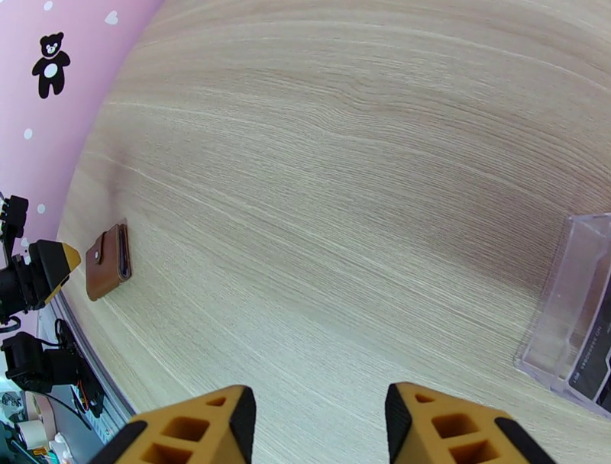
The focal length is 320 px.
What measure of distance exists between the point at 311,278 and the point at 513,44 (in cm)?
25.7

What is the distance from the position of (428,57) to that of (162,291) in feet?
1.103

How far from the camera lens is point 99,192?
41.0 cm

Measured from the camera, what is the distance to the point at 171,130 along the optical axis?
342 mm

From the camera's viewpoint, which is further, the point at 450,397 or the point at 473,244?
the point at 473,244

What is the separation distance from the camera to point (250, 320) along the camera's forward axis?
253 mm

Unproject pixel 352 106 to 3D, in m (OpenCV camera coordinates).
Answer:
(0.027, -0.107, 0.242)

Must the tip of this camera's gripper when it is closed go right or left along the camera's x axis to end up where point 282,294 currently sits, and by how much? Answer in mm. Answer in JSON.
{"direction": "left", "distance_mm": 30}

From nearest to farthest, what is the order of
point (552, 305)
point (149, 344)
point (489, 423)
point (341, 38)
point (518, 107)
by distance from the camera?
point (489, 423), point (552, 305), point (518, 107), point (341, 38), point (149, 344)

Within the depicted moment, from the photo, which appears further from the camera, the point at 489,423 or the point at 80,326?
the point at 80,326

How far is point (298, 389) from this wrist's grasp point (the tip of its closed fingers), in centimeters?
15.2

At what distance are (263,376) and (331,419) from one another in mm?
65

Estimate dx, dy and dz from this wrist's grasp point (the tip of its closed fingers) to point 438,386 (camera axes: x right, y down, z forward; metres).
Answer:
(0.077, 0.048, 0.095)

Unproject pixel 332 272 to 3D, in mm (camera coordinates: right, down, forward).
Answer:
(10, 23, 229)

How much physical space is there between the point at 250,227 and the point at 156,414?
0.208 meters

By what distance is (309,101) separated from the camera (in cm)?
26.0

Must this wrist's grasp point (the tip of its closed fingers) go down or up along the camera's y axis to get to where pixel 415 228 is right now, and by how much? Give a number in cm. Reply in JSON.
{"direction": "up", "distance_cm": 5.6}

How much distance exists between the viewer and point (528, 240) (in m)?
0.174

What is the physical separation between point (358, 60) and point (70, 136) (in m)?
0.638

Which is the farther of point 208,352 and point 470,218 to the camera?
point 208,352

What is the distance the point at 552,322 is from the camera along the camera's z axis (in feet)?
0.521

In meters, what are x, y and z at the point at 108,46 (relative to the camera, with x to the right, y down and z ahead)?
(-0.469, -0.429, 0.482)

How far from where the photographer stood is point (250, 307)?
0.835 ft

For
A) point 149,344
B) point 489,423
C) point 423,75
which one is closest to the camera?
point 489,423

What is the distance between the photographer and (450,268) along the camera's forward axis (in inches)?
7.68

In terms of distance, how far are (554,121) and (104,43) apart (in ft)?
2.597

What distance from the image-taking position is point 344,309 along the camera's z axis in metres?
0.221
